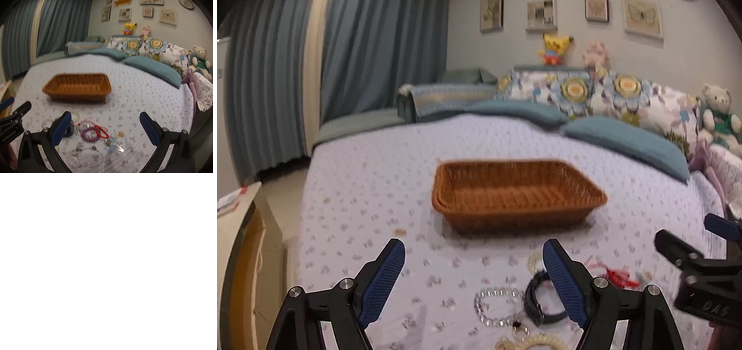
The jewelry at [92, 133] appears at a camera distance of 212 mm.
In the comparison between the spot at pixel [37, 102] and the spot at pixel [81, 70], the closer to the camera is the spot at pixel [37, 102].
Looking at the spot at pixel [77, 34] and the spot at pixel [159, 60], the one further back is the spot at pixel [77, 34].
